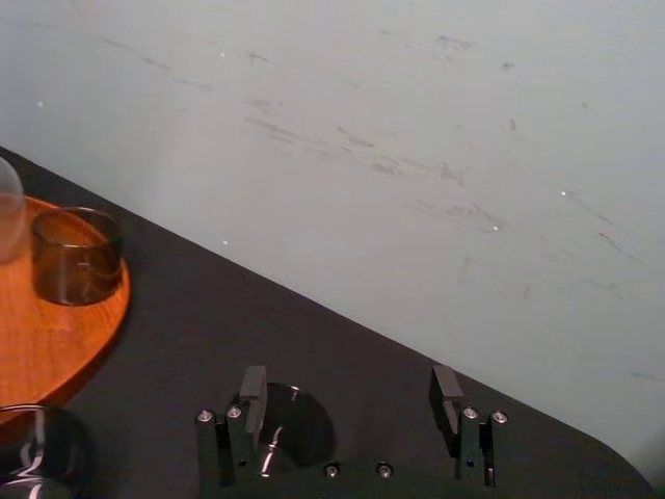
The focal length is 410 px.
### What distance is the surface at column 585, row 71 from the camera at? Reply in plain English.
The surface at column 585, row 71 is at a depth of 32 cm.

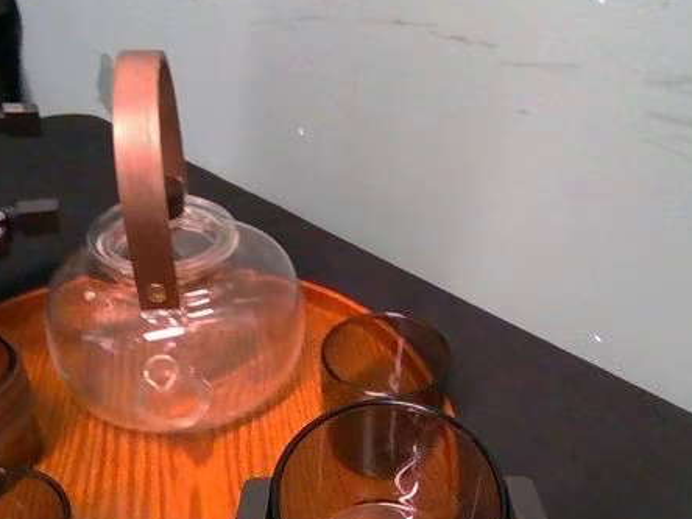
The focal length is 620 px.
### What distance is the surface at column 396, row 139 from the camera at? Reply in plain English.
The surface at column 396, row 139 is at a depth of 47 cm.

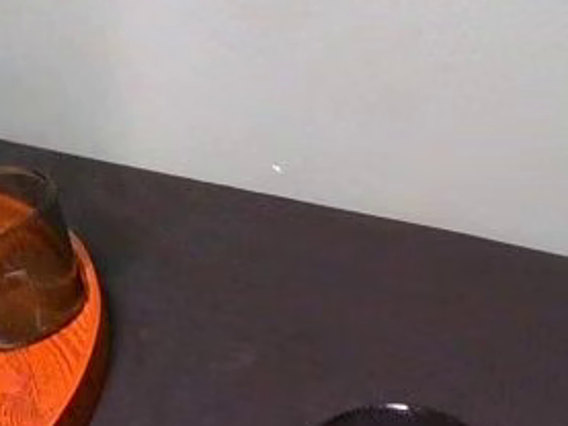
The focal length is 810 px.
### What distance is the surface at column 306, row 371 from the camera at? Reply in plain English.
The surface at column 306, row 371 is at a depth of 34 cm.

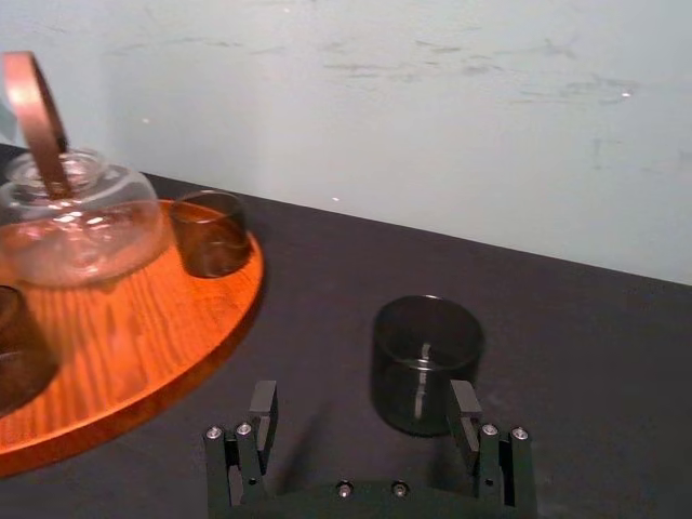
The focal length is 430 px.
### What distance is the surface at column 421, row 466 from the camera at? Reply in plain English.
The surface at column 421, row 466 is at a depth of 23 cm.

